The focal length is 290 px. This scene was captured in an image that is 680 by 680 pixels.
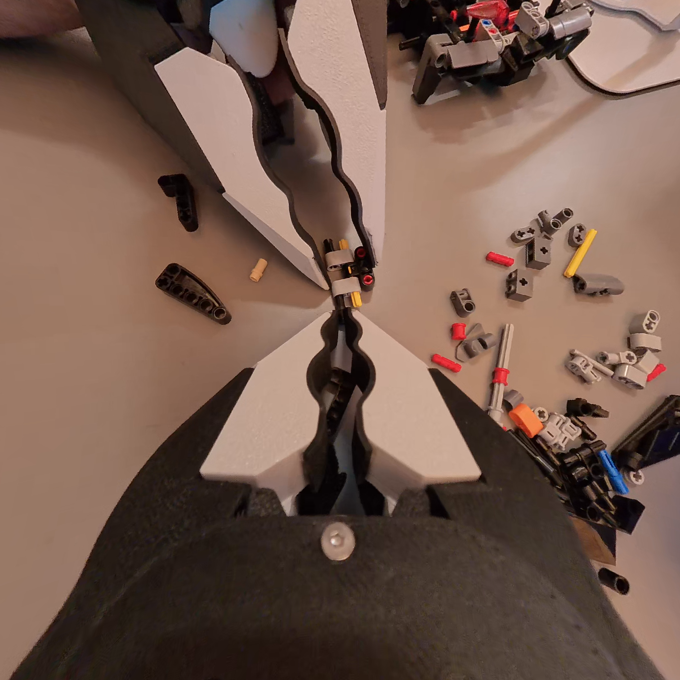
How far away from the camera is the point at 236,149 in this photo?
0.366 ft

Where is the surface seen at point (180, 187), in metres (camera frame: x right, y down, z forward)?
(-0.086, -0.082, 0.157)

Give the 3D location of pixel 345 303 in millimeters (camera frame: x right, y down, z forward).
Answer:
(3, -20, 157)

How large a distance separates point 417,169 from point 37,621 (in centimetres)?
28.4

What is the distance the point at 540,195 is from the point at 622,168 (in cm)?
7.2

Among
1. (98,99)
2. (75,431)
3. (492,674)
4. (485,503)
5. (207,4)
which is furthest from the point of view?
(98,99)

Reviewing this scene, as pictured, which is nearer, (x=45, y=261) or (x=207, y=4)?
(x=207, y=4)

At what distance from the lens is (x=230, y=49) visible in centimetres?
11.4

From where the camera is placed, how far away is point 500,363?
6.01 inches

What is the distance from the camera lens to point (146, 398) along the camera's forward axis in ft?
0.450

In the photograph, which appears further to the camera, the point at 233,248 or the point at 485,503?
the point at 233,248

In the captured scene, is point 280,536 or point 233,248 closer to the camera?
point 280,536

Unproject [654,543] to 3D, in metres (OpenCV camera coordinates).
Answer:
(0.155, 0.100, 0.141)

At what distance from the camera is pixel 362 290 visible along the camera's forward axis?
0.161m

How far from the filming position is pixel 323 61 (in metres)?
0.102

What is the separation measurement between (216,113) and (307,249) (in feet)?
0.188

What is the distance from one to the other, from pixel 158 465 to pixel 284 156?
0.593ft

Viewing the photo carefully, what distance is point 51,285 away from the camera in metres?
0.146

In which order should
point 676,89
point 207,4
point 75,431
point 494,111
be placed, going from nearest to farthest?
point 207,4
point 75,431
point 494,111
point 676,89

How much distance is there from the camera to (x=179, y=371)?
142mm

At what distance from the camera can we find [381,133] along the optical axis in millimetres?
116

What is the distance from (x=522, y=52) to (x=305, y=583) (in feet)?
0.904

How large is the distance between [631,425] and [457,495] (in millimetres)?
164
